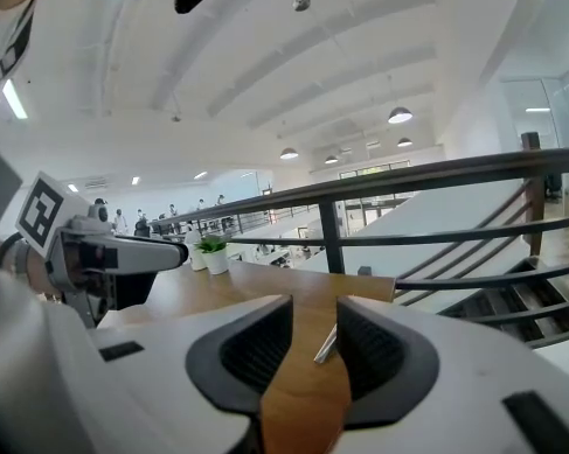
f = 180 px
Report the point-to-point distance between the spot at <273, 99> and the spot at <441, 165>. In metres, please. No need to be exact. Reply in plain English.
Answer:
Measured in 3D, the distance from the spot at <273, 99> to the spot at <441, 165> is 5.2 m.
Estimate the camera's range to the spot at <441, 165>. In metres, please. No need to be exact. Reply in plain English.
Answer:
The picture puts the spot at <441, 165> at a depth of 0.4 m.
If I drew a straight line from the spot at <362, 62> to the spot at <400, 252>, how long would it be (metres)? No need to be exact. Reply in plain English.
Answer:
Measured in 3D, the distance from the spot at <362, 62> to the spot at <400, 252> is 4.2 m.
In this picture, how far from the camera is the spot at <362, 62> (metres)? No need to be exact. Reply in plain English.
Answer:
The spot at <362, 62> lies at roughly 2.8 m from the camera.
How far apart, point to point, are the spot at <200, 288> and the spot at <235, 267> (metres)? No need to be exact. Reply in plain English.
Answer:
In the real scene, the spot at <200, 288> and the spot at <235, 267> are separated by 0.2 m, point to point.
